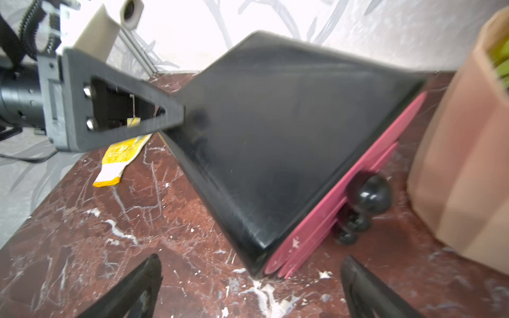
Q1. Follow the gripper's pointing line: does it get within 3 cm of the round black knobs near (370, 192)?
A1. No

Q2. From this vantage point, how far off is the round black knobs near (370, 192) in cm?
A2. About 12.1 cm

